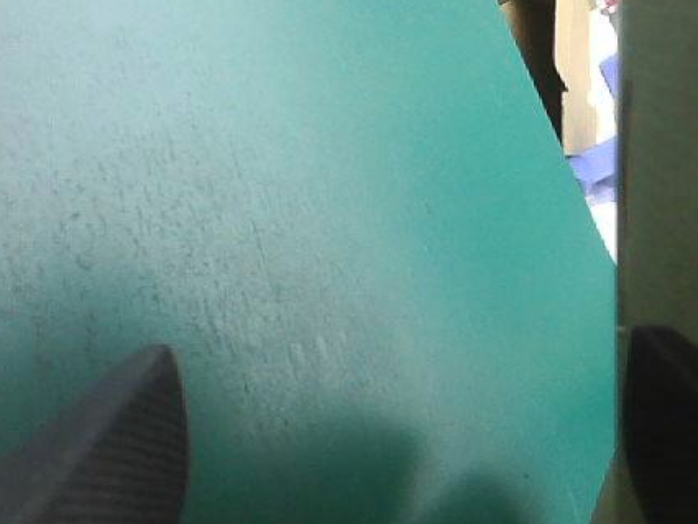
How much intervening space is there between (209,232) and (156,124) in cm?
6.9

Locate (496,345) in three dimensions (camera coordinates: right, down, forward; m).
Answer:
(0.118, 0.066, 0.651)

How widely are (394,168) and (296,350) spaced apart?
196 mm

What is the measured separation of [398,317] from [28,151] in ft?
0.881

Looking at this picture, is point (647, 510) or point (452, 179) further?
point (452, 179)

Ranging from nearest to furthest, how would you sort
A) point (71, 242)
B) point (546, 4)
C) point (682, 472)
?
point (682, 472) → point (71, 242) → point (546, 4)

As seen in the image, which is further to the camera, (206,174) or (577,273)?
(577,273)

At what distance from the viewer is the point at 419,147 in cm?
66.5

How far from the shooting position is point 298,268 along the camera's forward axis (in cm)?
51.3

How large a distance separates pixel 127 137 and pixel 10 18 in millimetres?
81

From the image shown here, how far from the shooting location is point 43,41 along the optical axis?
42.7cm

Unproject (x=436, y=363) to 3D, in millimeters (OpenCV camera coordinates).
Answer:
(62, 72, 584)

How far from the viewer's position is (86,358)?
0.392m

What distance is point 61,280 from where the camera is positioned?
1.296ft

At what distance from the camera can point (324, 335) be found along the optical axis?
20.13 inches

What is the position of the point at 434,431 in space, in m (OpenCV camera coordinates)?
(0.058, 0.113, 0.558)

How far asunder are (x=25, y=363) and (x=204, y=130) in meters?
0.180

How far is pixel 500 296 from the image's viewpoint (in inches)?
26.67

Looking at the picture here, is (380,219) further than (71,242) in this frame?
Yes

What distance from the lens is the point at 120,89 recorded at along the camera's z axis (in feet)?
1.491

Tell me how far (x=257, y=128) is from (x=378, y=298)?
0.465ft

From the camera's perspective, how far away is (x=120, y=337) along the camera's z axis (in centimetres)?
40.8

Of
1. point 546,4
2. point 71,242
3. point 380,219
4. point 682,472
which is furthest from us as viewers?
point 546,4
